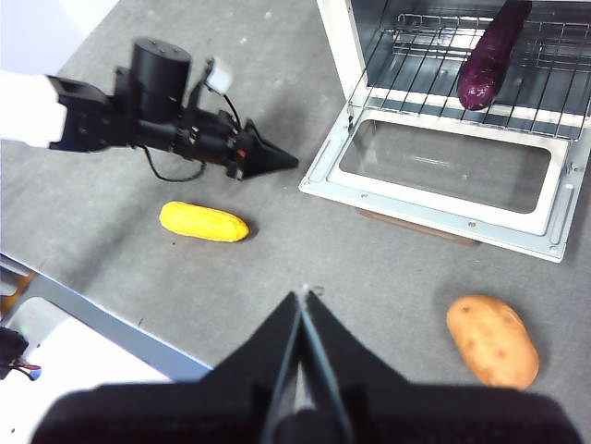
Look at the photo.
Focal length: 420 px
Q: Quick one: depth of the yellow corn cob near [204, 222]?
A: Close to 21.0 inches.
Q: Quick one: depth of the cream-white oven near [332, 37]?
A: Close to 19.0 inches.
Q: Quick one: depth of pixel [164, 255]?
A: Close to 22.7 inches.
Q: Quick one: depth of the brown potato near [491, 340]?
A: Close to 14.4 inches.
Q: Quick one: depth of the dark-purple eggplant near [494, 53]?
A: Close to 16.8 inches.
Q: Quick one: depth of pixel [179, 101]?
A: Close to 17.3 inches.
